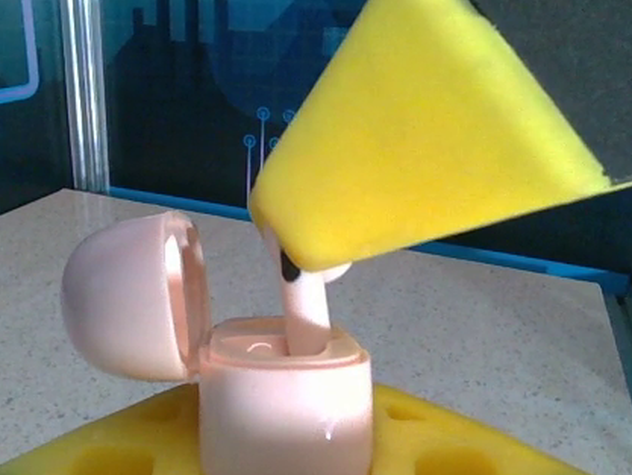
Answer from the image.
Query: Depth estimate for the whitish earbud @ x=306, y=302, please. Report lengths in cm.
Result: 7.8 cm
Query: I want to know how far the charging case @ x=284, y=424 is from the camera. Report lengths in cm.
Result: 6.0 cm
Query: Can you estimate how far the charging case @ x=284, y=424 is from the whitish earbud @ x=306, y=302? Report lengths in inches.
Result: 0.8 in
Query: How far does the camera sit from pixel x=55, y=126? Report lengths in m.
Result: 0.798 m
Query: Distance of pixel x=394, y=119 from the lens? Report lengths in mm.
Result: 69 mm
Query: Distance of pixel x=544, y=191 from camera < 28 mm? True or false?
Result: False
